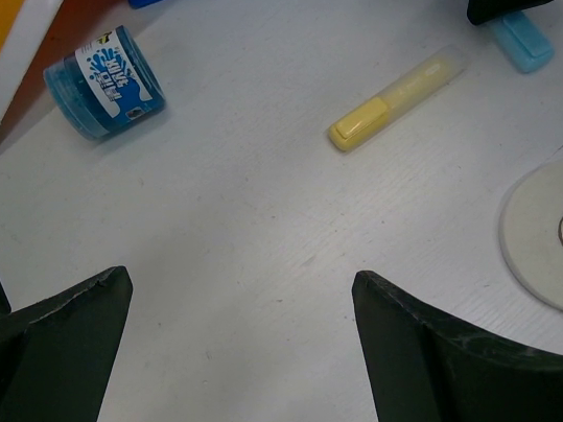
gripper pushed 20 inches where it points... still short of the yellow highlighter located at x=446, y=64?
No.
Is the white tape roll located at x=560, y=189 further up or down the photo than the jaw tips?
Up.
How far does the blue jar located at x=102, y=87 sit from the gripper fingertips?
8.8 inches.
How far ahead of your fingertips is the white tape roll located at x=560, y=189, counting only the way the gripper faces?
4.8 inches.
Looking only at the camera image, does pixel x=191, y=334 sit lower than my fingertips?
Yes.
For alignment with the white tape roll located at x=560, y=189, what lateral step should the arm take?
8.6 inches right.
